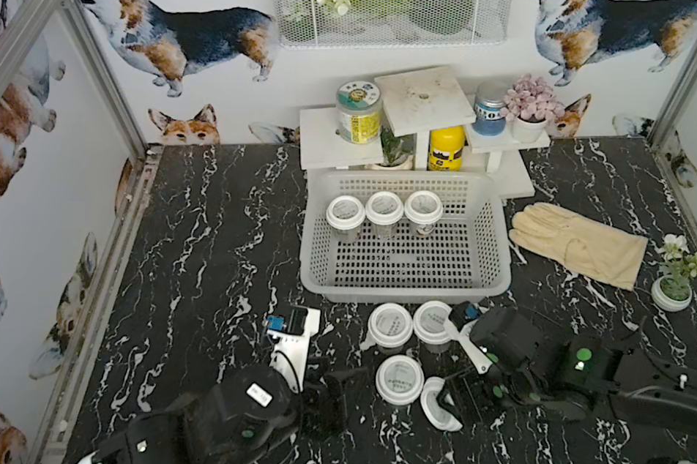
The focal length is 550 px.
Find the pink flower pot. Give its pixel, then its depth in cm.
(528, 104), 94.3 cm
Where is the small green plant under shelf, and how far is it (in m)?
(397, 149), 1.119 m
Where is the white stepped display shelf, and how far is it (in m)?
(414, 104), 0.987 m
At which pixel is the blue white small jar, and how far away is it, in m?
(489, 119), 0.998 m
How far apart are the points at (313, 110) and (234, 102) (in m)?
0.197
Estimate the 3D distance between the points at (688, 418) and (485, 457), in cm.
38.6
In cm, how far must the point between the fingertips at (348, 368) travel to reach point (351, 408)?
7.0
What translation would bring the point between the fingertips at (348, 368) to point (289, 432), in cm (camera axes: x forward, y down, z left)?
-11.2, 3.2, 5.7
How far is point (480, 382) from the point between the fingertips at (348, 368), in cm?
17.3
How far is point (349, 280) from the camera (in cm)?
101.0
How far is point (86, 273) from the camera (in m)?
1.053
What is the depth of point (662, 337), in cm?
94.1
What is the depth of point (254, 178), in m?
1.187
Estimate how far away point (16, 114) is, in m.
0.840
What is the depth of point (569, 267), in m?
1.026
